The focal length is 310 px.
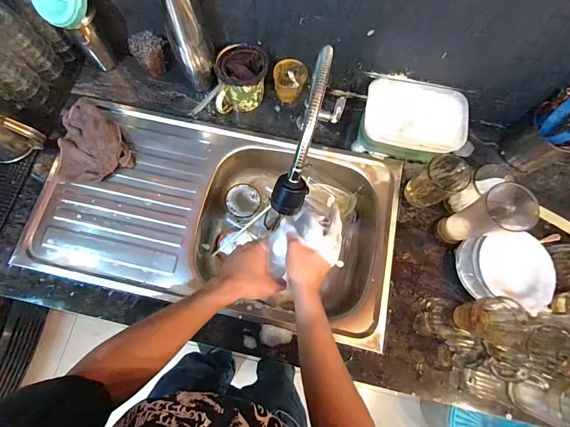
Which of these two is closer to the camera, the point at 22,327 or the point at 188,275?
the point at 188,275

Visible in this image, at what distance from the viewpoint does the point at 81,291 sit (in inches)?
22.91

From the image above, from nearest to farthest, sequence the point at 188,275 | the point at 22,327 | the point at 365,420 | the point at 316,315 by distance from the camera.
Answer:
the point at 365,420 → the point at 316,315 → the point at 188,275 → the point at 22,327

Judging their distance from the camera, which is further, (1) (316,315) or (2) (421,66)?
(2) (421,66)

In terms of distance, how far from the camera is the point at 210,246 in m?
0.728

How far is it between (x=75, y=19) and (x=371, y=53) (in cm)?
58.1

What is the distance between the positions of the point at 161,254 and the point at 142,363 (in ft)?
0.889

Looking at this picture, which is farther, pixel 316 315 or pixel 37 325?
pixel 37 325

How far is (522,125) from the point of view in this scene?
0.701 metres

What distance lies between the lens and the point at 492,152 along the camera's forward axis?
0.748 metres

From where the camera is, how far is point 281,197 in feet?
1.471

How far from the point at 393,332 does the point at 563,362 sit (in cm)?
26.4

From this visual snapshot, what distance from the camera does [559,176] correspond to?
0.735 meters

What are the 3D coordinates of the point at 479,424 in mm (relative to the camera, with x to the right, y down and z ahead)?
(676, 741, 1156)

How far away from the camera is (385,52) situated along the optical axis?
626mm

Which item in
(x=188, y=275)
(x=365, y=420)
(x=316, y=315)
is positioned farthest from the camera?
(x=188, y=275)

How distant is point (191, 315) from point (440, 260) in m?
0.517

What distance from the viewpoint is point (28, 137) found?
0.617 metres

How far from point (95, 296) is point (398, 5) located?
29.67 inches

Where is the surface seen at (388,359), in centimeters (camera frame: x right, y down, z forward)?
(18.8, 27.0, 59.1)

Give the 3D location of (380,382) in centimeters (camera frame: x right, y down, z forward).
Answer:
(17.0, 30.6, 58.2)

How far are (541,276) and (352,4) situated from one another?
60.5 cm

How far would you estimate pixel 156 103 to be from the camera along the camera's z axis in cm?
73.4
